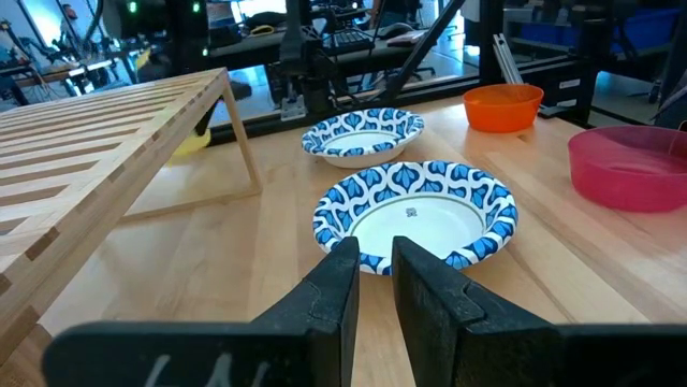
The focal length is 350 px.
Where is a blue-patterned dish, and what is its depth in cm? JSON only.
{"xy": [435, 202], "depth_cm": 37.8}
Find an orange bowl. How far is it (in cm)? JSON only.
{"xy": [495, 108], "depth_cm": 50.9}
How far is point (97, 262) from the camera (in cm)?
40.7
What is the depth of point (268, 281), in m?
0.335
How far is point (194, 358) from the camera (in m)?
0.034
